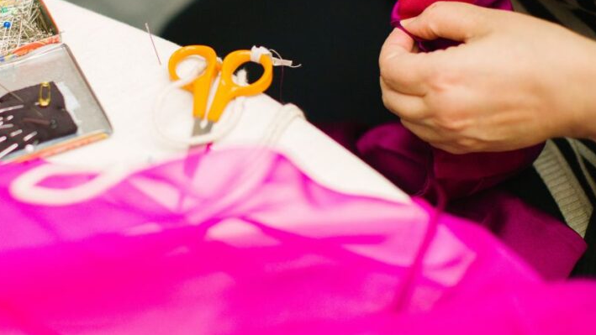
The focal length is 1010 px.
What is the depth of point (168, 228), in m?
0.54
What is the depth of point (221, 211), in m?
0.55
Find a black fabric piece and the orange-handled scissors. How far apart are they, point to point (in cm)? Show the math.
Black fabric piece: at (19, 120), depth ~ 59.8 cm
Orange-handled scissors: at (224, 85), depth ~ 61.0 cm
Difference across the image ~ 12.3 cm
Depth difference = 61.0 - 59.8 = 1.2 cm
Total distance = sqrt(difference across the image**2 + depth difference**2) = sqrt(12.3**2 + 1.2**2) = 12.4 cm
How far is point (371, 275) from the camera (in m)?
0.53
